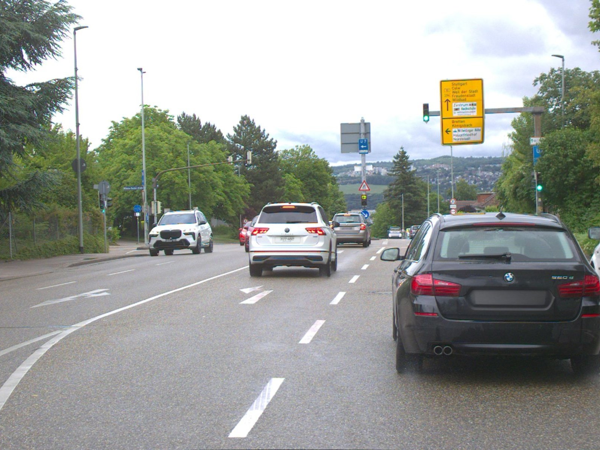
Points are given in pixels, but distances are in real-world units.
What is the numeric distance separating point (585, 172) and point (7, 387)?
47774 mm

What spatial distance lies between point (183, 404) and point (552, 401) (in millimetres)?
2929

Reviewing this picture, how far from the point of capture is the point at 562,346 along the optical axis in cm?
1016

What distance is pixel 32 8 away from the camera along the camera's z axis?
4515 centimetres

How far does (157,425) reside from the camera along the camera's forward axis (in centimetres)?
912

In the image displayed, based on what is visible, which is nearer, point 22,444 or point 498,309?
point 22,444

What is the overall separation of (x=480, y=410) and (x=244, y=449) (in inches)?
93.3

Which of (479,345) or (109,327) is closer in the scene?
(479,345)

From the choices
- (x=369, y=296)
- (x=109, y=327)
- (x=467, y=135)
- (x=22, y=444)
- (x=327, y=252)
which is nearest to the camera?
(x=22, y=444)

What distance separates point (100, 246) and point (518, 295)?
42.3 metres

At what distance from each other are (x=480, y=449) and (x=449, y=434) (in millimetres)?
497

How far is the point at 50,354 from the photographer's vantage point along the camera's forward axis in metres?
13.5

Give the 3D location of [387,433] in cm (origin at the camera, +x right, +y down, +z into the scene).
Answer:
(60, 143, 887)

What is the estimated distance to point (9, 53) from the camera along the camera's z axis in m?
41.5

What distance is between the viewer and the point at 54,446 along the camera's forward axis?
832 centimetres

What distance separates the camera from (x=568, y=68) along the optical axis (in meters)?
61.6

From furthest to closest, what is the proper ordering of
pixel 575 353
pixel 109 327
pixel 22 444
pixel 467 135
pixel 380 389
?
pixel 467 135 > pixel 109 327 > pixel 380 389 > pixel 575 353 > pixel 22 444

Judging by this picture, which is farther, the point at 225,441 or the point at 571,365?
the point at 571,365

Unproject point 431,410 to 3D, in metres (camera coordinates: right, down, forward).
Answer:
(1.01, 1.40, 9.82)

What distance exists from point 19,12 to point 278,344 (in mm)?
30373

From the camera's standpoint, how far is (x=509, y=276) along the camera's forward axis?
10251mm

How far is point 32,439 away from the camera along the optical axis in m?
8.47

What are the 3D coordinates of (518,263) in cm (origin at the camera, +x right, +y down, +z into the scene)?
(176, 31, 1034)
